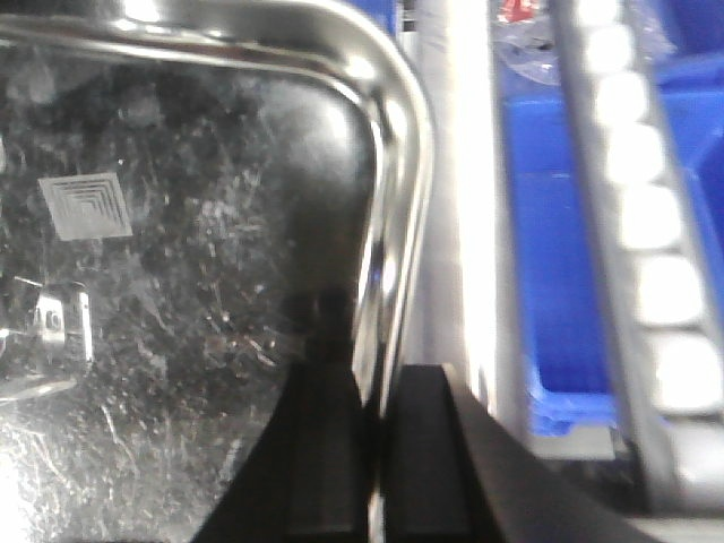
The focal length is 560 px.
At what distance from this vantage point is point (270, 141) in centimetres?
14.2

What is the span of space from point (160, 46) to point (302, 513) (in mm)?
107

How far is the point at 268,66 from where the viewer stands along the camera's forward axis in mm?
133

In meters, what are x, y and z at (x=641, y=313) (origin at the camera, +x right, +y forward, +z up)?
(0.113, 0.225, -0.024)

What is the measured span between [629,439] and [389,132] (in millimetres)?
161

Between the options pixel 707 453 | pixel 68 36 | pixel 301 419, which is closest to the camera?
pixel 301 419

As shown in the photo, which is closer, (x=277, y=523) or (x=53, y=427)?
(x=277, y=523)

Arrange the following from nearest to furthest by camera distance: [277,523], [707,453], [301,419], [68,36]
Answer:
[277,523] < [301,419] < [68,36] < [707,453]

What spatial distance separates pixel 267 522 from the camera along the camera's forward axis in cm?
6.6

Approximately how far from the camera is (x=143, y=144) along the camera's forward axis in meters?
0.140

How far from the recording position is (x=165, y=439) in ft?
0.533

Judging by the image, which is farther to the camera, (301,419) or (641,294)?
(641,294)

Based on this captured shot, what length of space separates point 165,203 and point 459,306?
11.3cm

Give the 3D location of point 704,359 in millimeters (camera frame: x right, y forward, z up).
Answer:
(132, 216, -40)

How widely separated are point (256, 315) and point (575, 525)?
0.344 feet

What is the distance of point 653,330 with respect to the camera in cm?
22.2

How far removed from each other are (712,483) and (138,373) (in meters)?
0.196

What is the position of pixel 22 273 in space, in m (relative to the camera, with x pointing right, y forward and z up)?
(-0.093, 0.153, -0.005)

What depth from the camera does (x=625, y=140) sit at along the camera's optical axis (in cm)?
25.7

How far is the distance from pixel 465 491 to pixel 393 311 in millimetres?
53

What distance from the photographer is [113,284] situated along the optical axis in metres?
0.151

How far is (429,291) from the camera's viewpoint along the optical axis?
0.211 meters

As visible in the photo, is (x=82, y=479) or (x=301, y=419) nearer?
(x=301, y=419)
